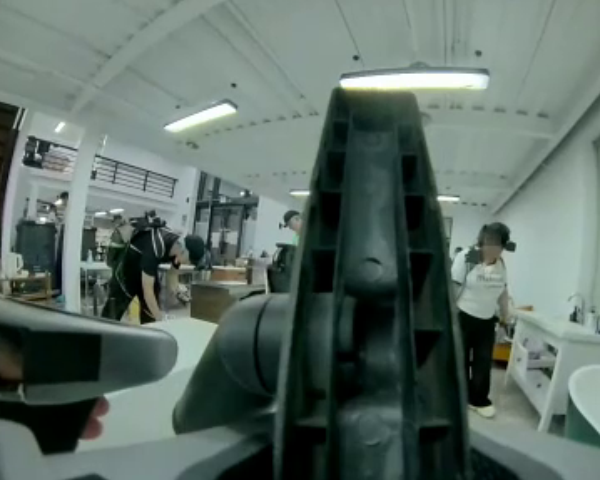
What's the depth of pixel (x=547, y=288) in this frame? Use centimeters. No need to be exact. 191 centimeters
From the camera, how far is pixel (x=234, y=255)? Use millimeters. 5007 millimeters
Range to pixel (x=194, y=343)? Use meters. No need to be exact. 1.37 meters
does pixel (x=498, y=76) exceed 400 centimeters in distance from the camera no
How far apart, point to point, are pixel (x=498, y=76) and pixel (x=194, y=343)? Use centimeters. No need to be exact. 312 centimeters
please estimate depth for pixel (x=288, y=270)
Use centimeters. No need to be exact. 160 centimeters
